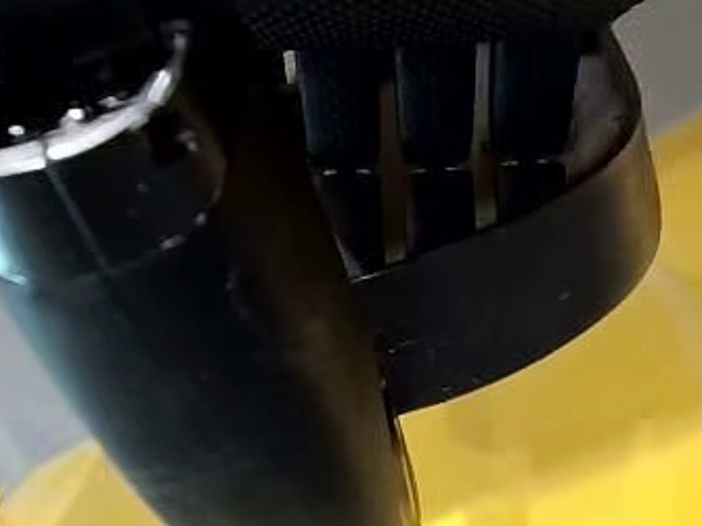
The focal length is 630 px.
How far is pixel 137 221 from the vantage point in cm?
5.8

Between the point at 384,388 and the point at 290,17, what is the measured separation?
4.7 centimetres

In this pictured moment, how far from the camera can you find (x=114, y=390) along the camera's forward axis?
6.8cm

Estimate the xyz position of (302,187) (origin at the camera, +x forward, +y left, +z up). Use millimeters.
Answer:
(68, 5, 8)

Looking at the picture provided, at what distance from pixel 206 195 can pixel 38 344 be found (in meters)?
0.026

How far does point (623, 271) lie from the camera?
9.1 centimetres

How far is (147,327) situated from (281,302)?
0.53 inches

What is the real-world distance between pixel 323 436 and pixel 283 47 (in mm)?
44

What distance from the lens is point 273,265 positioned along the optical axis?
65 mm

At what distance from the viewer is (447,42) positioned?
0.069m

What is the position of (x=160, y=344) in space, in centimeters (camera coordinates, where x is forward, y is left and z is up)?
(6.5, 1.9, -0.8)

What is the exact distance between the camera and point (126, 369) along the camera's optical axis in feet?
0.218

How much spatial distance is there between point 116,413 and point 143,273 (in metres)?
0.019

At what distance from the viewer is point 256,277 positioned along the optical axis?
0.064 m

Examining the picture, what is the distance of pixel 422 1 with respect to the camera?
61 millimetres

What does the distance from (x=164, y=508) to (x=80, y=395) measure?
0.019 meters

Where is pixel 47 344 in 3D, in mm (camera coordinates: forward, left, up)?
(67, 31, -9)

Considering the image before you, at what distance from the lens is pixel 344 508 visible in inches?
3.12
